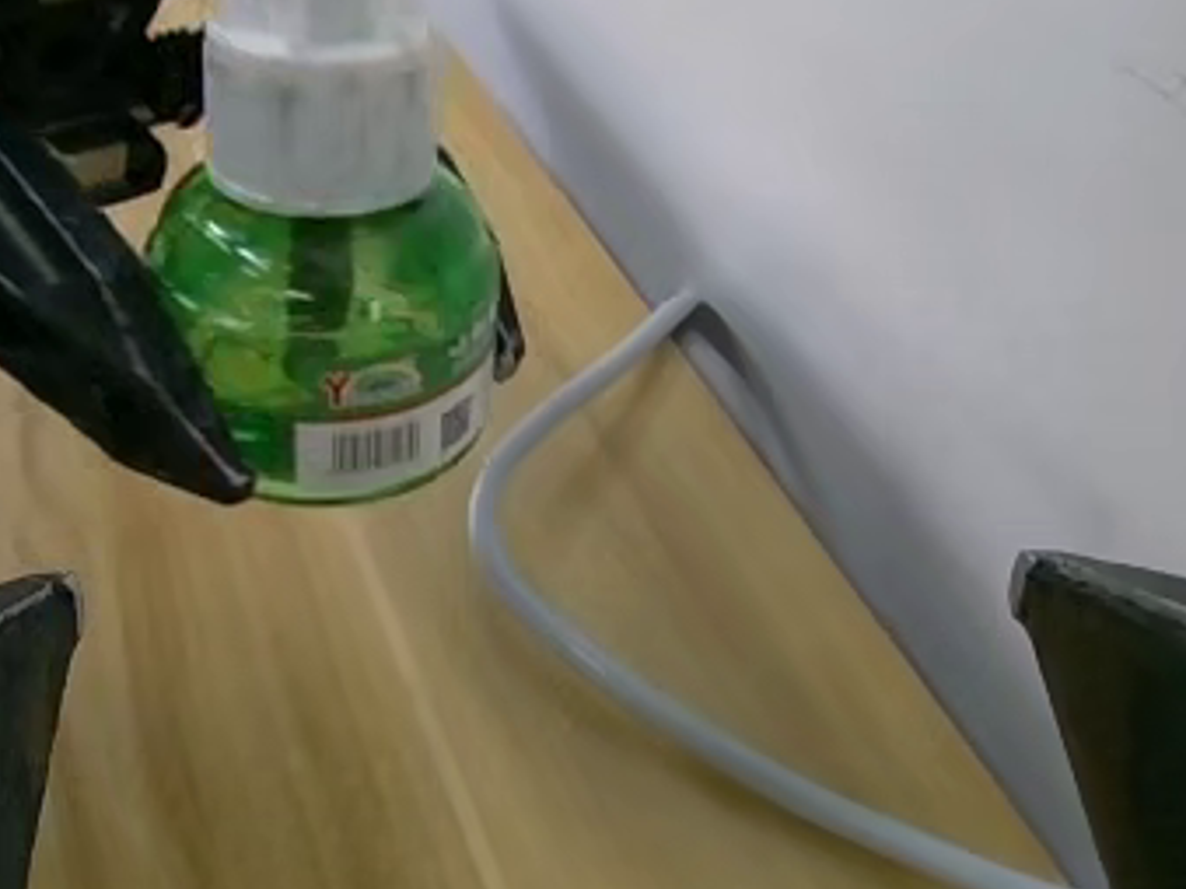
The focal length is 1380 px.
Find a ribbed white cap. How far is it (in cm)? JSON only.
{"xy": [316, 47], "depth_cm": 14.6}
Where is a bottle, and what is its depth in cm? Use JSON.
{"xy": [323, 260], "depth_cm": 15.6}
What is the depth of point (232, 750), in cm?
29.9
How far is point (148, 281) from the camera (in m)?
0.164
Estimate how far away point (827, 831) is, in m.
0.270
